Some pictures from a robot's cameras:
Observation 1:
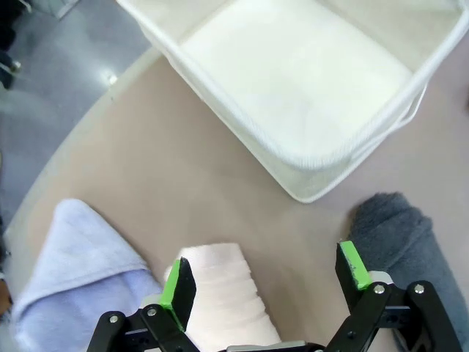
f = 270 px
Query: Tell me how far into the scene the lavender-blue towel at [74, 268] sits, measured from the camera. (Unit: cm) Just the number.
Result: 21.2
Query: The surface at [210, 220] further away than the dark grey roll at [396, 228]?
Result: Yes
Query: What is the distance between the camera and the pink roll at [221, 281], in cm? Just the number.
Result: 21.3
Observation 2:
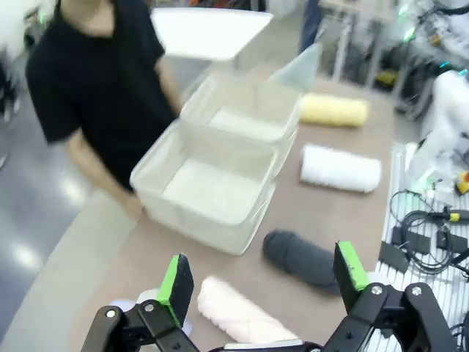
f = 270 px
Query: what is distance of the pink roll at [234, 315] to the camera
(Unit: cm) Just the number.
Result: 44.6
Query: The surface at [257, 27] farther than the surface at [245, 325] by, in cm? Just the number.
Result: 86.0
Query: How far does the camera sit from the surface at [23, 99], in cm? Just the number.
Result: 279.0
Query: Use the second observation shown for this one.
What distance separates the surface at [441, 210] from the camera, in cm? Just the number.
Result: 74.4
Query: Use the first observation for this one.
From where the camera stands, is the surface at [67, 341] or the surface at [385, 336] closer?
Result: surface at [67, 341]
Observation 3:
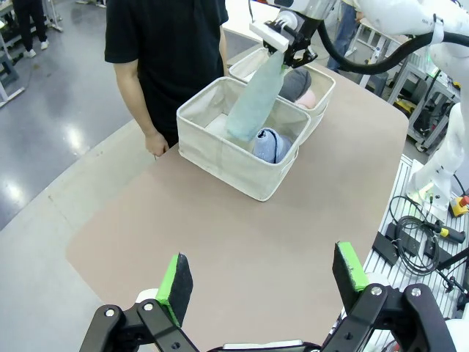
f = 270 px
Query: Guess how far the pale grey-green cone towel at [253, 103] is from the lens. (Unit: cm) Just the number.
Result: 54.5
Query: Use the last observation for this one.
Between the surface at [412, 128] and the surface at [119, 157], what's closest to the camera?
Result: surface at [119, 157]
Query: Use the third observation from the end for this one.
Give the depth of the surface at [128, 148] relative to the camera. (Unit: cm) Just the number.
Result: 33.4
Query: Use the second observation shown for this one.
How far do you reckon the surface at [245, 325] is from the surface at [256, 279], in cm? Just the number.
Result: 13.1
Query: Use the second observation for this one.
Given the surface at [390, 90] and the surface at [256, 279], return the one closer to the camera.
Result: surface at [256, 279]
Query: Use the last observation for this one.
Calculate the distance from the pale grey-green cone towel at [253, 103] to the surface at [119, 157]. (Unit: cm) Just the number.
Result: 145.9
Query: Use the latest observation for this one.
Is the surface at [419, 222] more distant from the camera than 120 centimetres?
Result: No
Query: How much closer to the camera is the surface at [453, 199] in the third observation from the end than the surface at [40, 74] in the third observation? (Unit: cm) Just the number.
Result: 206.6
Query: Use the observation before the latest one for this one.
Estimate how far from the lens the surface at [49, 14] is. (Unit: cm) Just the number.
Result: 307.1
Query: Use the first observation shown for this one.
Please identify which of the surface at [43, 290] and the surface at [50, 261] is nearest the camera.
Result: surface at [43, 290]
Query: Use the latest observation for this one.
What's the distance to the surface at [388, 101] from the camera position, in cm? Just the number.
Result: 222.4
